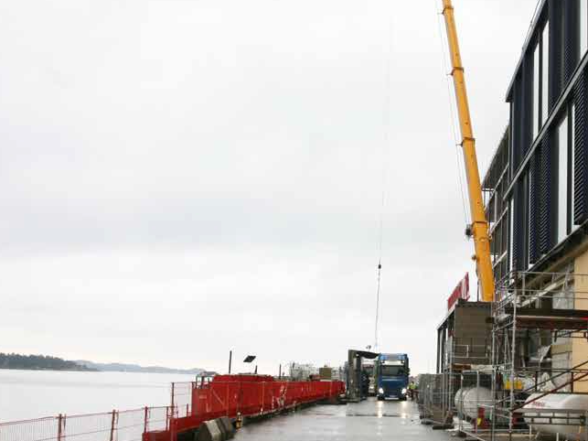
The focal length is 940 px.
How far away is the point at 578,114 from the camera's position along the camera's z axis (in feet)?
100

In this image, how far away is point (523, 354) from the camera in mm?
41695

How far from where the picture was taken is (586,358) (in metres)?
30.9

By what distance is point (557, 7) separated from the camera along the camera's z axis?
35594 mm

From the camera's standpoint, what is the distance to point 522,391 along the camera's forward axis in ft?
101

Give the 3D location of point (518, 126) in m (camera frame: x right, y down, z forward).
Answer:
(11.09, -4.64, 45.98)

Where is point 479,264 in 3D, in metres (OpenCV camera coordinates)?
(10.28, 2.46, 51.63)

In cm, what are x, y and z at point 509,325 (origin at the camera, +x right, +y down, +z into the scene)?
(599, 291, 2586)

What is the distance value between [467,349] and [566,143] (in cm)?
1351

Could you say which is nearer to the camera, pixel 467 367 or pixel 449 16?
pixel 467 367

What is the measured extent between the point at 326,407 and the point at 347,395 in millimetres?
10192

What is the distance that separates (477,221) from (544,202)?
1467 cm

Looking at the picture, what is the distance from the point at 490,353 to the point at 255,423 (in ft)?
34.7

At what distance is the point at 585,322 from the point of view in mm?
24202

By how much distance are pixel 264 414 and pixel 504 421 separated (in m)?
10.9

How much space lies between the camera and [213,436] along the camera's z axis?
26.9m

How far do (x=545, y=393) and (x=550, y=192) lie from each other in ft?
40.7

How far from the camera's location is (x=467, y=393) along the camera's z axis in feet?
122

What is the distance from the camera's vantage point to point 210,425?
27.2 metres
